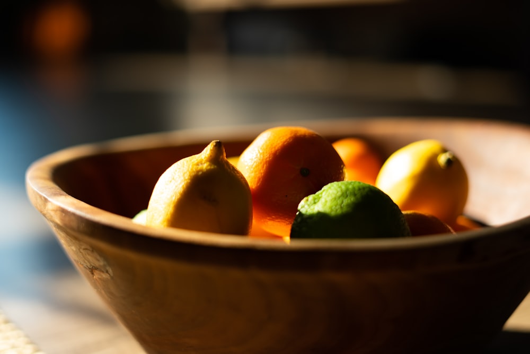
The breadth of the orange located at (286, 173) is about 7 cm.
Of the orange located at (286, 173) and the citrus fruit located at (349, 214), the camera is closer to the citrus fruit.
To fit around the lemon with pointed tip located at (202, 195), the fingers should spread 6 cm.
